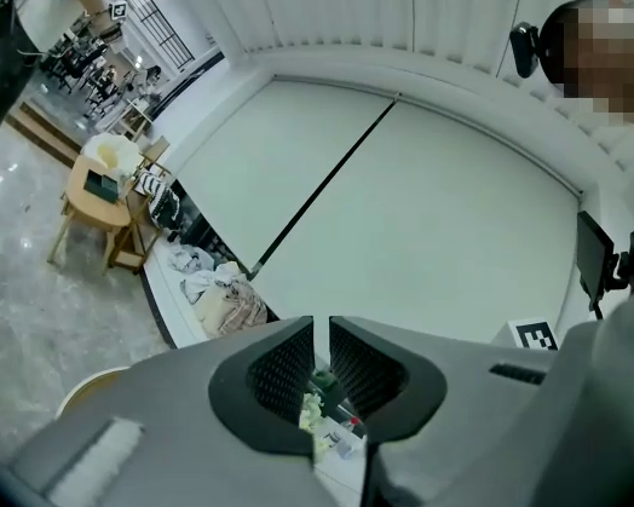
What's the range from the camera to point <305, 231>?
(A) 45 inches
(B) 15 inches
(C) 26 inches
A
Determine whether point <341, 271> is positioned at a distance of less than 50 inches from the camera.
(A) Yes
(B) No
A
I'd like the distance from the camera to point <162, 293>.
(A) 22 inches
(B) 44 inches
B
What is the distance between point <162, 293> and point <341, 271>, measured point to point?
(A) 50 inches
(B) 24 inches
A
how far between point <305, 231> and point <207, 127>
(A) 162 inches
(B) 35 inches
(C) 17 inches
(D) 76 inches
D
